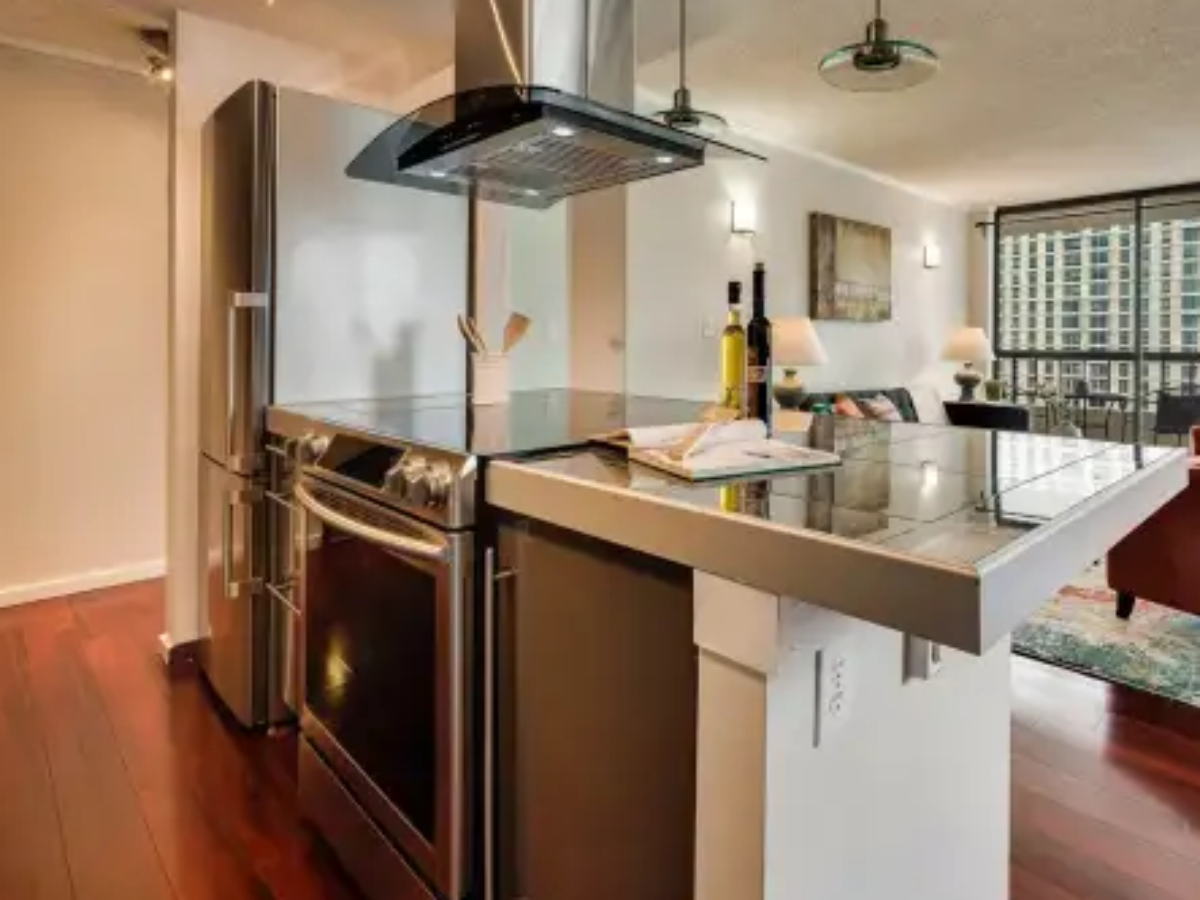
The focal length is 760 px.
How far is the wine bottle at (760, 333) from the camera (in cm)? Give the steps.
Endpoints: (759, 262), (759, 420)
True span ≈ 31.4 cm
Apparent span = 420 − 262 = 158 px
Distance = focal length × true span ÷ apparent span = 760 × 31.4 ÷ 158 = 151.0 cm
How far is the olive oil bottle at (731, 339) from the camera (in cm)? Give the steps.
Endpoints: (735, 280), (731, 412)
True span ≈ 27.9 cm
Apparent span = √((735 − 731)² + (412 − 280)²) = 132 px
Distance = focal length × true span ÷ apparent span = 760 × 27.9 ÷ 132 = 160.6 cm
